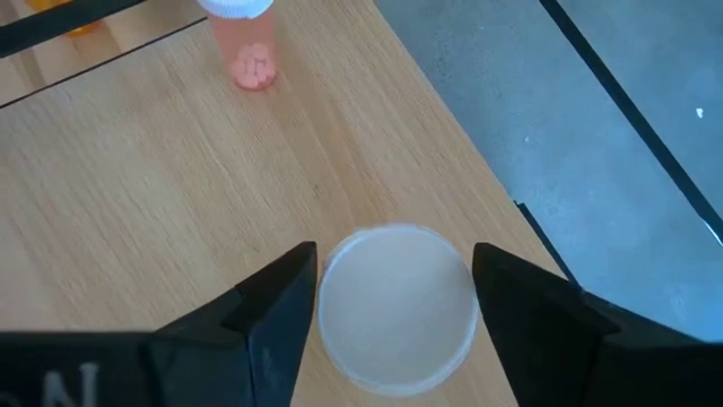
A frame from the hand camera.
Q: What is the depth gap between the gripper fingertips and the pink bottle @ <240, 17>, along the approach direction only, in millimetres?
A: 41
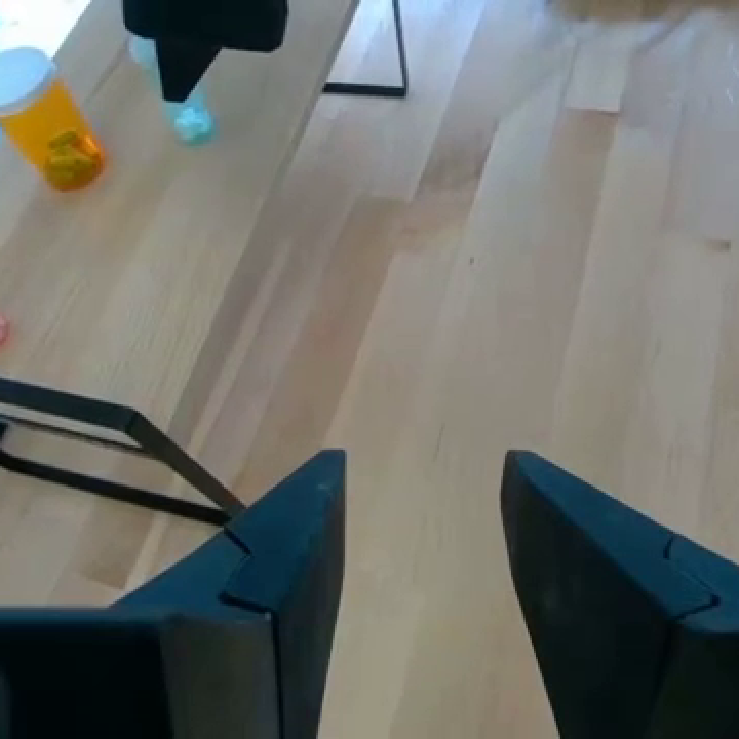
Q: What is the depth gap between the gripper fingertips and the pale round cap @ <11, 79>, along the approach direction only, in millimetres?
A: 272
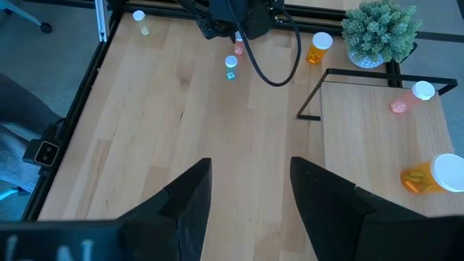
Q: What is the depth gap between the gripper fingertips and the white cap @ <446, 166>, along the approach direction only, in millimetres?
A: 145
